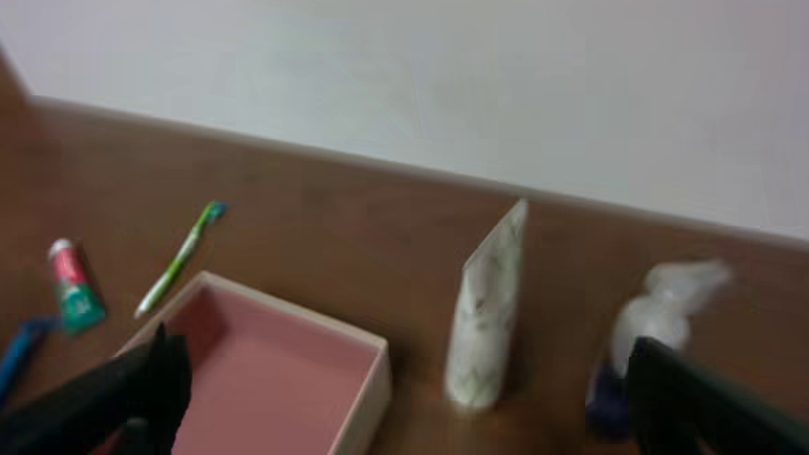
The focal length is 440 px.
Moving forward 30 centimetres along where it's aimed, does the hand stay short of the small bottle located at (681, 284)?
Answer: nope
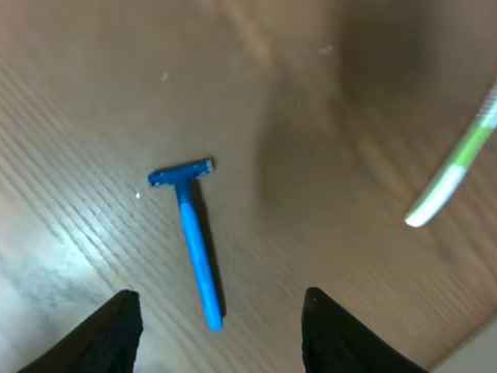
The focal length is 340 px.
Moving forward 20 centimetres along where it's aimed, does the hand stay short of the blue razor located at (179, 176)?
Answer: nope
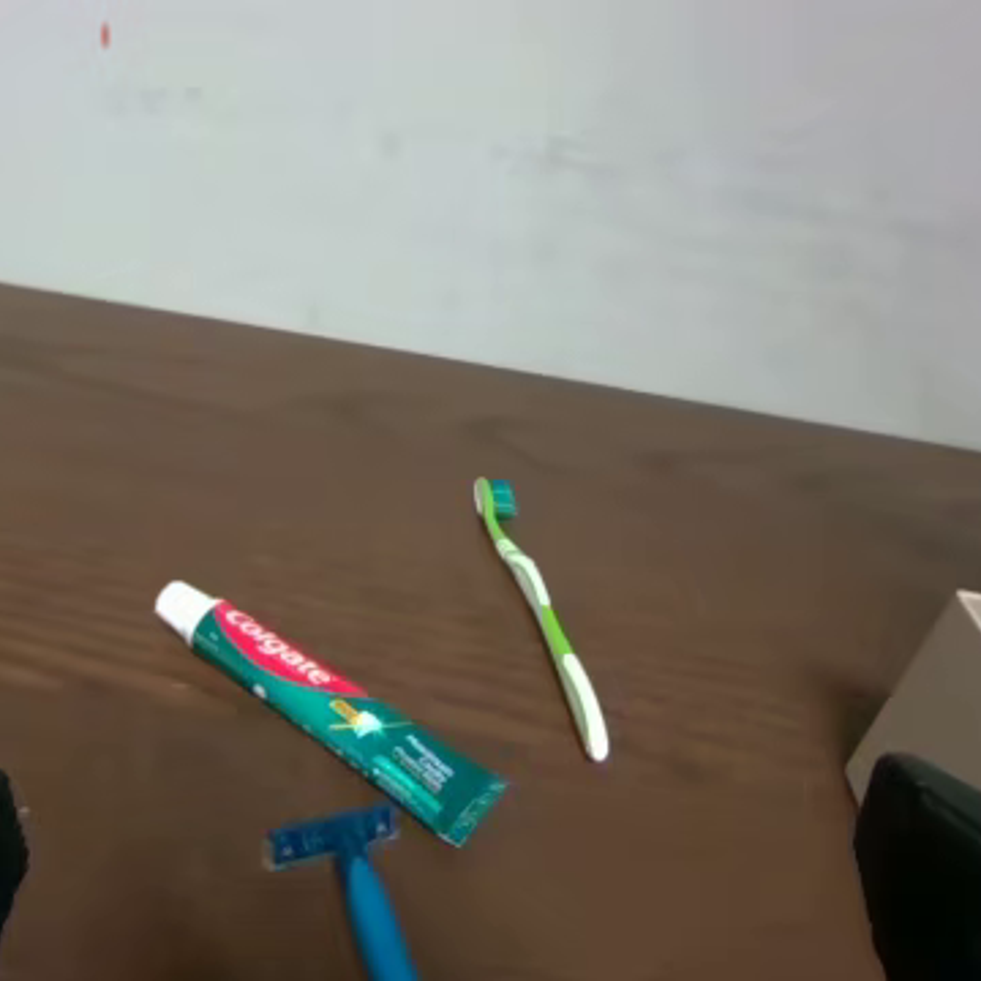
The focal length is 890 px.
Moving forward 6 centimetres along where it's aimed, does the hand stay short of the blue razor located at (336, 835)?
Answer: yep
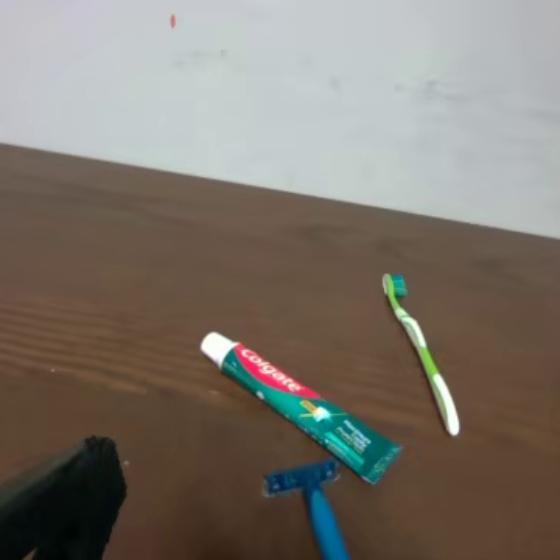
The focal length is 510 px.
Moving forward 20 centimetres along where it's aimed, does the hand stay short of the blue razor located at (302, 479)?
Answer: nope
